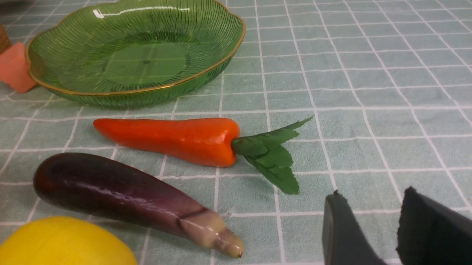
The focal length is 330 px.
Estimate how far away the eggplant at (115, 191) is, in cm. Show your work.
True size ≈ 14.7 cm
Opposite edges: (36, 169), (225, 223)
Size in the image = √((225 - 36)² + (223 - 169)²) = 197 px
Distance from the camera = focal length × true size / size in the image = 330 × 14.7 / 197 = 24.6 cm
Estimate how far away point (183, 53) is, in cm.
43.9
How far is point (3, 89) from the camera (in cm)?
39.5
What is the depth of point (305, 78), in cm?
38.7
